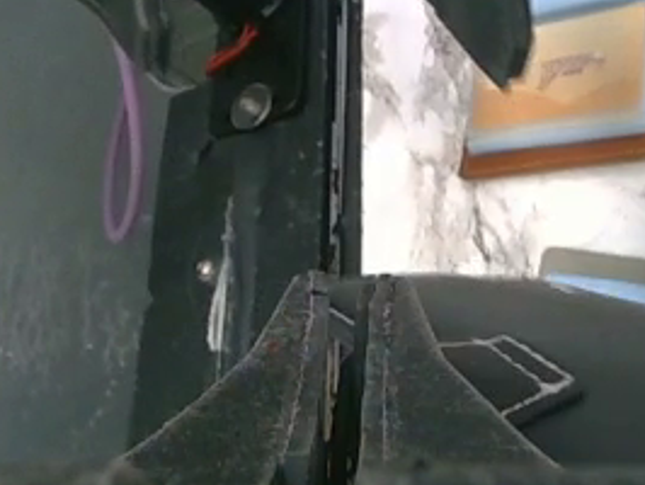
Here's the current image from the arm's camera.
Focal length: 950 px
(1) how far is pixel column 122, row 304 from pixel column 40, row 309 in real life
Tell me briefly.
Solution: It's about 79 mm.
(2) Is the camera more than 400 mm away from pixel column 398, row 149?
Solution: yes
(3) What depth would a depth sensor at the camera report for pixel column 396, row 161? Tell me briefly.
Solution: I'd estimate 495 mm.
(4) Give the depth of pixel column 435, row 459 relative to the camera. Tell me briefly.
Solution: Around 80 mm.
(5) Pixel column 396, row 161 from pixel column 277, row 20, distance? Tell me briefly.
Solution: About 147 mm apart.
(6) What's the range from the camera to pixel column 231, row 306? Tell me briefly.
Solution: About 526 mm.
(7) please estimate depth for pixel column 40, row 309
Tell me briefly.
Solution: Its depth is about 632 mm.
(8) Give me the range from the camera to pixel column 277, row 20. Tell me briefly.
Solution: That's 585 mm.
